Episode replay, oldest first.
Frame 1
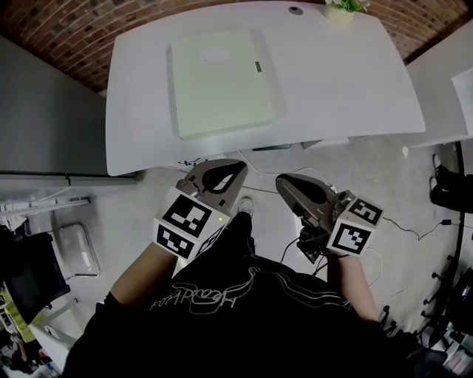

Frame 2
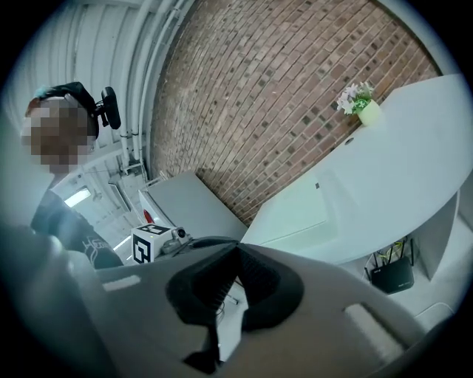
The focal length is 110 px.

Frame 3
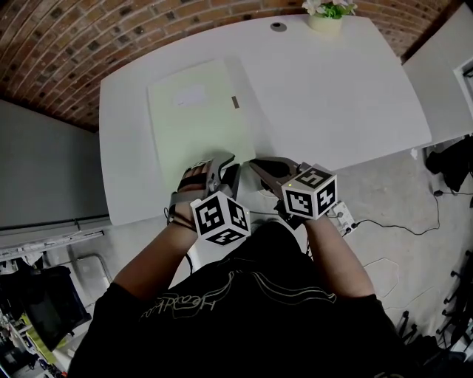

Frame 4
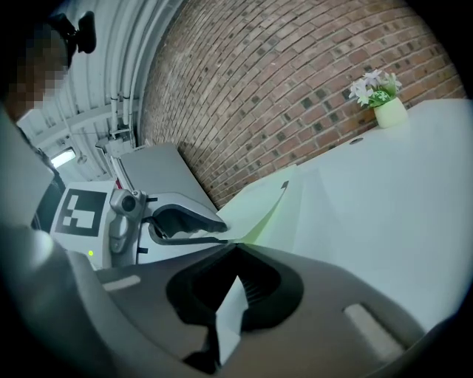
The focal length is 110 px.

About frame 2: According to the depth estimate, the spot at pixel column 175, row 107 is 92.3cm from the camera.
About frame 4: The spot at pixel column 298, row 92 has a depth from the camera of 36.6cm.
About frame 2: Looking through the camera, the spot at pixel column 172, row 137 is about 114.5cm away.
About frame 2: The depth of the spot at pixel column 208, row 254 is 8.8cm.
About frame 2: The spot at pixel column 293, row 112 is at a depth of 53.2cm.
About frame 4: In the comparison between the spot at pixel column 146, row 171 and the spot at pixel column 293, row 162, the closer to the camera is the spot at pixel column 293, row 162.
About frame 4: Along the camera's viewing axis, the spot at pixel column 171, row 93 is 74.5cm out.
